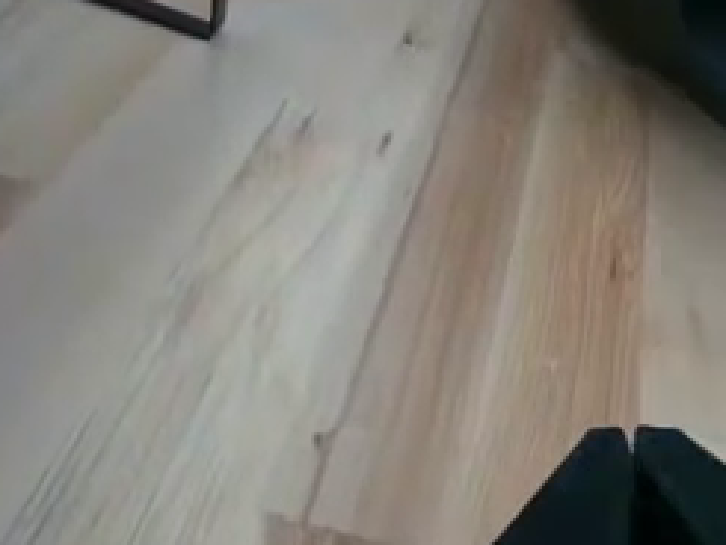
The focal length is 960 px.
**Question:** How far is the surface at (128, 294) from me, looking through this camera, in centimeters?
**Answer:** 26.5 centimeters, roughly.

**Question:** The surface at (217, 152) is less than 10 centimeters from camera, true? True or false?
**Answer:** false

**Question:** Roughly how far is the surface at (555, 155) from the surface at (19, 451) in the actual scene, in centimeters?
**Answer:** Approximately 21.0 centimeters.

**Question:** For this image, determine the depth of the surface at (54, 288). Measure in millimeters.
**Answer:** Its depth is about 262 millimeters.

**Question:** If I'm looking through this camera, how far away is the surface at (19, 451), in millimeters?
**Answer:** Close to 223 millimeters.

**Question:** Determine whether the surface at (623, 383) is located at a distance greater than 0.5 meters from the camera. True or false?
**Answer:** false

